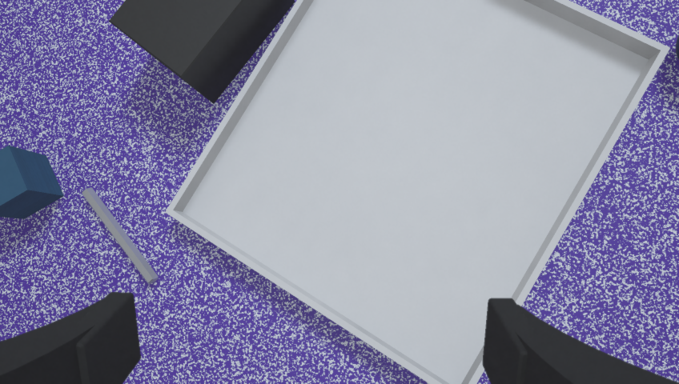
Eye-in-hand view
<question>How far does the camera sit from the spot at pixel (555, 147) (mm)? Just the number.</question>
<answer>285</answer>
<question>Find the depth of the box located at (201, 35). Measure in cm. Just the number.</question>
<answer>27.1</answer>
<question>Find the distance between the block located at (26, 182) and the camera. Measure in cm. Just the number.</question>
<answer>29.3</answer>
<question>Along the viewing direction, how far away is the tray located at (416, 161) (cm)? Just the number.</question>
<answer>29.4</answer>
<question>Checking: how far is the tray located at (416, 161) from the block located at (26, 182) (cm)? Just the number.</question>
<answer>24.4</answer>
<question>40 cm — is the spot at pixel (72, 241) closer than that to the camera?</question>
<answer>yes</answer>
